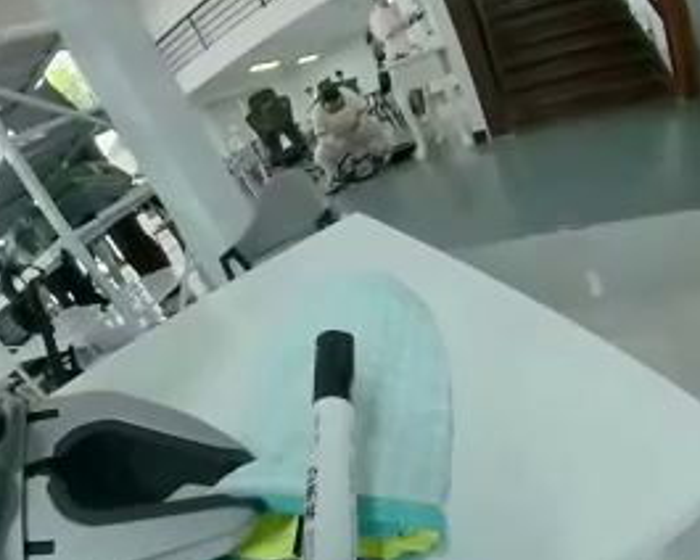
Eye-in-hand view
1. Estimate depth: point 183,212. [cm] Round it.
Depth: 160 cm.
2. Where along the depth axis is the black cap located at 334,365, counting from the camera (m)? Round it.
Maybe 0.14 m.
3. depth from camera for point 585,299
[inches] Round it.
Depth: 47 in.
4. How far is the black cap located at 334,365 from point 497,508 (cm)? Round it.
Roughly 10 cm in a straight line.
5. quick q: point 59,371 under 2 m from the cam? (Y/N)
Y.
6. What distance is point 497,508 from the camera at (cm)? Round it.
15 cm, roughly.
